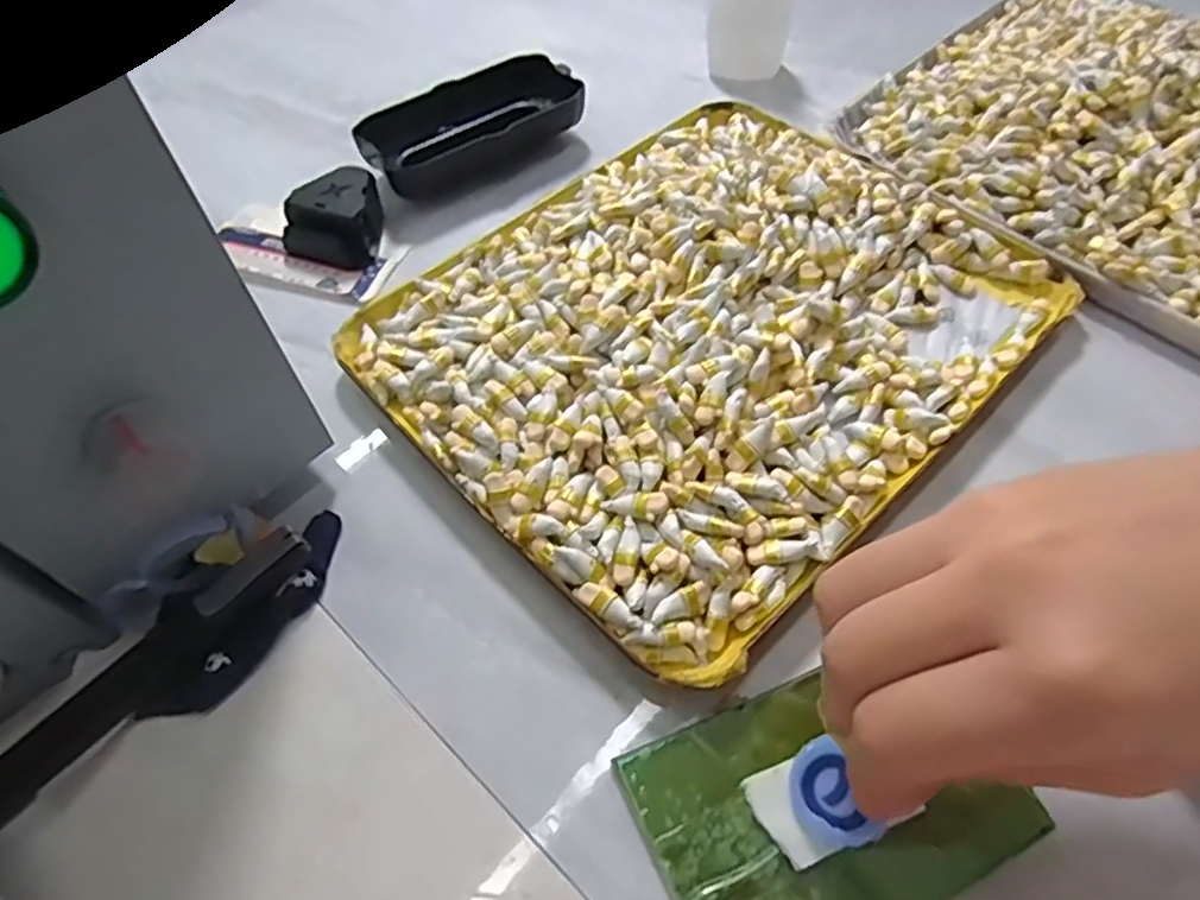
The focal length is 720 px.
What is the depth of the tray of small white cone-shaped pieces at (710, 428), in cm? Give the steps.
Edges: (1027, 248), (639, 668)
True size ≈ 22.8 cm
Size in pixels = √((1027 - 639)² + (668 - 248)²) = 572 px
Distance from the camera = focal length × true size / size in pixels = 720 × 22.8 / 572 = 28.7 cm
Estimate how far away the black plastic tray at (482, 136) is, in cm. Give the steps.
Edges: (367, 163), (570, 69)
True size ≈ 11.2 cm
Size in pixels = √((570 - 367)² + (163 - 69)²) = 224 px
Distance from the camera = focal length × true size / size in pixels = 720 × 11.2 / 224 = 36.0 cm
